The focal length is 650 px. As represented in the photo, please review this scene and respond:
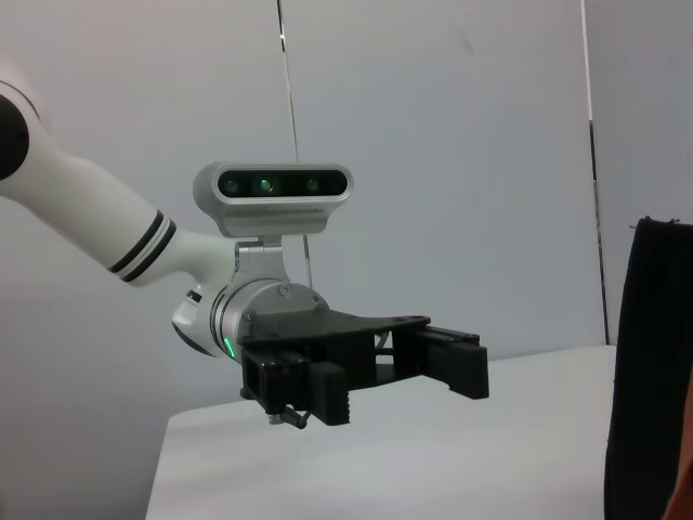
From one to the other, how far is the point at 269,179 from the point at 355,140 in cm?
45.6

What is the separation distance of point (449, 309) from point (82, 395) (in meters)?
0.479

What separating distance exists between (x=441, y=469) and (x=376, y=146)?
44.7cm

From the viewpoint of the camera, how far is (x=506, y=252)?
892 millimetres

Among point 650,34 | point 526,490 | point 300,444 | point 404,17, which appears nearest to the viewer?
point 526,490

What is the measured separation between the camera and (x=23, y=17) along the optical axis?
78.6 centimetres

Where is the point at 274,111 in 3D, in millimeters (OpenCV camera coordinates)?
(-101, -192, 836)

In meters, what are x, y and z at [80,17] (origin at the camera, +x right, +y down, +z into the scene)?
(-0.329, -0.293, 0.797)

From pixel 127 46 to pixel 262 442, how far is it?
503 mm

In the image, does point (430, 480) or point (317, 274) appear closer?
point (430, 480)

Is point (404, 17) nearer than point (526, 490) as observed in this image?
No

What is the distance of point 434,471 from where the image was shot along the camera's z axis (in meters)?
0.549

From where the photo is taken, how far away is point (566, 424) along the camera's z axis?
2.060 feet

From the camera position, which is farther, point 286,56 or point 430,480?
point 286,56

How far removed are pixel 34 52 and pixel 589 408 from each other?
74.6cm

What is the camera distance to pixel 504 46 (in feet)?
2.868

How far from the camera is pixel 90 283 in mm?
805

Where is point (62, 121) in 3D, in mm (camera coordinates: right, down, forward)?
(-351, -168, 798)

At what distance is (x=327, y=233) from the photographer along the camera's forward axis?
856 mm

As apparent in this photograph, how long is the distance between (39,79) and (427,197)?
0.497 metres

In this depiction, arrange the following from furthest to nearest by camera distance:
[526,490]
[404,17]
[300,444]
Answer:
[404,17]
[300,444]
[526,490]

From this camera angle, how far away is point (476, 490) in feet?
1.666

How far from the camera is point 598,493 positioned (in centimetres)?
48.3
